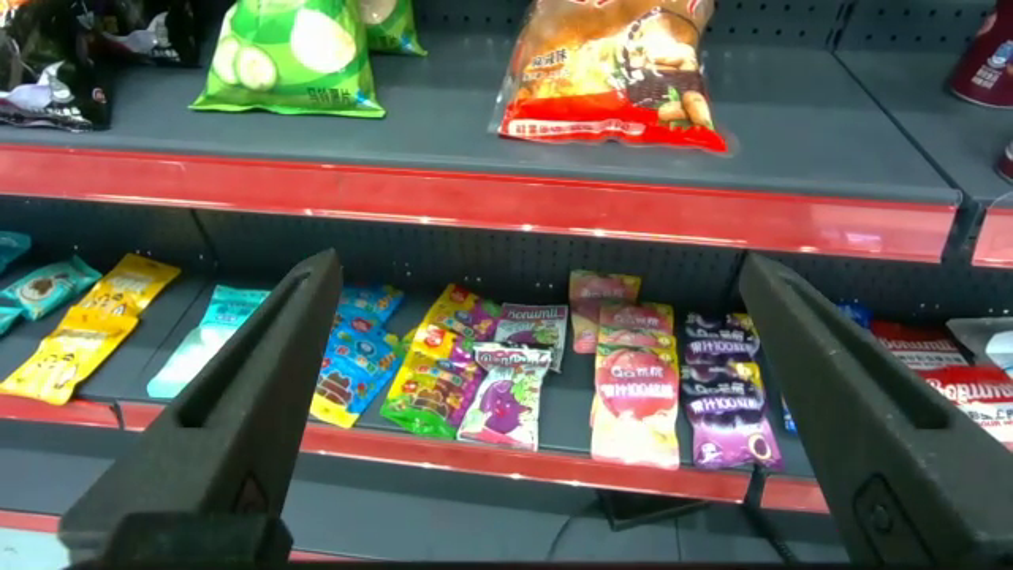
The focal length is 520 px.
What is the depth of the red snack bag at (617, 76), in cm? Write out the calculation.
True size: about 15.0 cm
Opposite edges: (507, 76), (701, 76)
Apparent size = 701 - 507 = 194 px
Distance = focal length * true size / apparent size = 520 * 15.0 / 194 = 40.2 cm
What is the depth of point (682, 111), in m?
0.394
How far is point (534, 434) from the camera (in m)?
0.652
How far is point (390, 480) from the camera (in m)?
1.002
